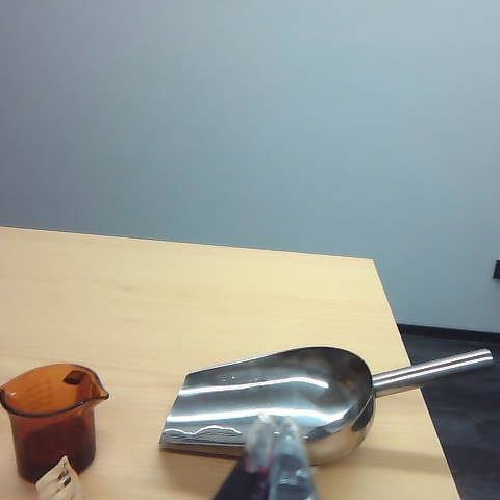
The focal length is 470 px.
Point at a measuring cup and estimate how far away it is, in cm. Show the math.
Pixel: (50, 401)
Endpoints: (46, 366), (72, 466)
Span in the image = √((72 − 46)² + (466 − 366)²) = 103 px
True span ≈ 7.2 cm
Depth = focal length × true span / span in the image = 470 × 7.2 / 103 = 32.9 cm
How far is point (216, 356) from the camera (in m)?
0.49
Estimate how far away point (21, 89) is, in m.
1.65
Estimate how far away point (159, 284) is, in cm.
63.1
